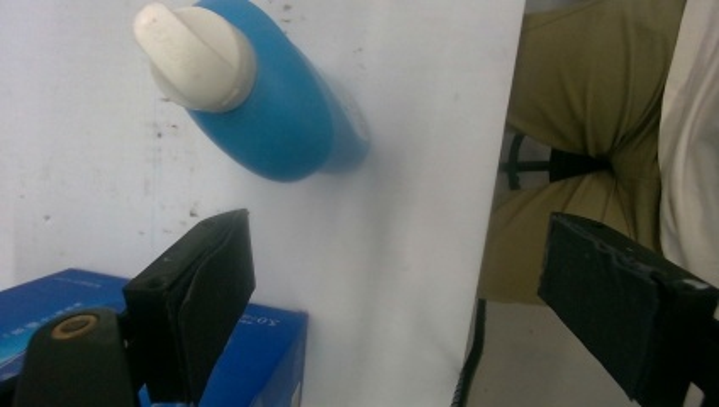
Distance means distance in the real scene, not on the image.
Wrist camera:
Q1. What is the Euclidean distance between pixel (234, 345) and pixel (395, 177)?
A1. ~180 mm

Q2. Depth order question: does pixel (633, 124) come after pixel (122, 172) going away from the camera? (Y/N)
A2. Y

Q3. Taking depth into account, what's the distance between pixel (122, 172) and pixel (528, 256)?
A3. ~435 mm

